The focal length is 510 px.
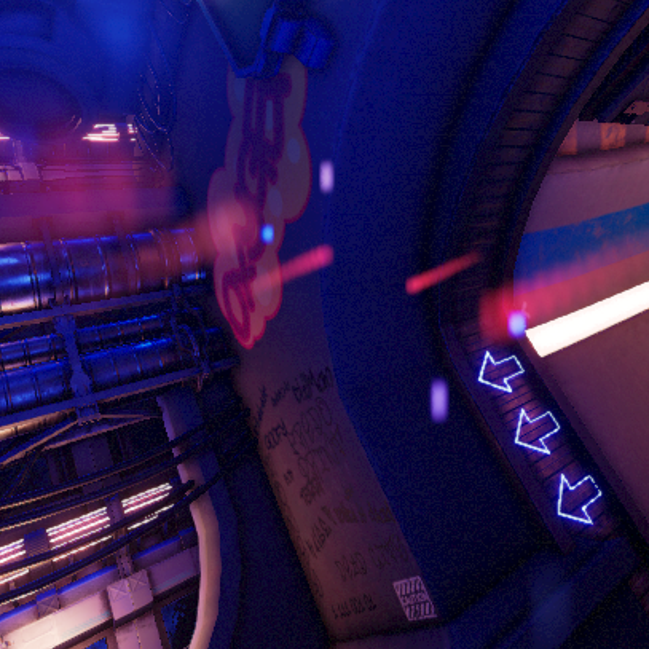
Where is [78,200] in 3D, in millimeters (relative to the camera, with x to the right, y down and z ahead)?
(-5772, -3027, 12557)

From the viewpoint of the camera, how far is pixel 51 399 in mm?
11374

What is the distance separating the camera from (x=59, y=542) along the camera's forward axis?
1313 cm

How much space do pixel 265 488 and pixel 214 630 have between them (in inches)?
114

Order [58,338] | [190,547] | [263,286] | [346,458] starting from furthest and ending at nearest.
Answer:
[190,547], [58,338], [263,286], [346,458]

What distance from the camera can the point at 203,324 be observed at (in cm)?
1305

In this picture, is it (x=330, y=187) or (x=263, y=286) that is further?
(x=263, y=286)

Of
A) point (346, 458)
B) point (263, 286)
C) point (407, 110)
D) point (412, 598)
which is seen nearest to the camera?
point (407, 110)

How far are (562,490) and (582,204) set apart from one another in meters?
7.22

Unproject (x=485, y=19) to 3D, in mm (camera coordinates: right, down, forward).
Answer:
(2560, -4834, 7422)

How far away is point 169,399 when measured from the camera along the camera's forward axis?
42.2 ft

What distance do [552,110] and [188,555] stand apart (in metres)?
13.9

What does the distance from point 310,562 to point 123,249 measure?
8287 mm

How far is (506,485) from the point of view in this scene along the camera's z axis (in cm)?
967

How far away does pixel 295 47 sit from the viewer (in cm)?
749

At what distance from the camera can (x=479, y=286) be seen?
37.1ft

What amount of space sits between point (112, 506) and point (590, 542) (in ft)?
36.2

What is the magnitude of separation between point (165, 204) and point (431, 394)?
8.35 metres

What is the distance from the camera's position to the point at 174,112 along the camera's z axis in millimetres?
11989

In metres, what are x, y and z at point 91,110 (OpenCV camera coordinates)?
(-5.33, -4.99, 11.96)

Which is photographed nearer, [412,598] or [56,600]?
[412,598]

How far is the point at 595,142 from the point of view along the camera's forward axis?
473 inches

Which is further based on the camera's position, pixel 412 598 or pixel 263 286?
pixel 263 286
